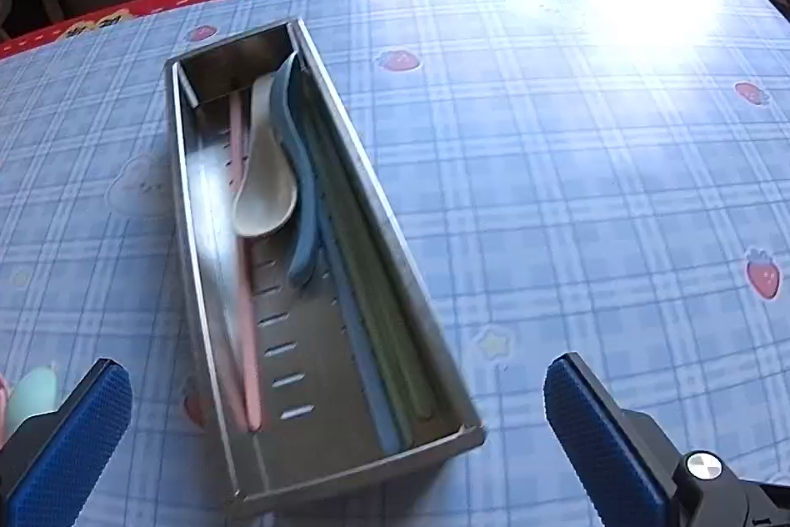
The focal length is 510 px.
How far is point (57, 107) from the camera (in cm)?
40.2
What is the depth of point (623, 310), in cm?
21.7
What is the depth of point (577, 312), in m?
0.22
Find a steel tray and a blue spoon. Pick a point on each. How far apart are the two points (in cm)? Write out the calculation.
Steel tray: pixel (424, 324), depth ~ 19.1 cm
Blue spoon: pixel (299, 165), depth ~ 27.8 cm
Gap across the image ~ 8.7 cm
Depth gap = 27.8 - 19.1 = 8.7 cm
Straight-line distance = sqrt(gap across the image**2 + depth gap**2) = sqrt(8.7**2 + 8.7**2) = 12.3 cm
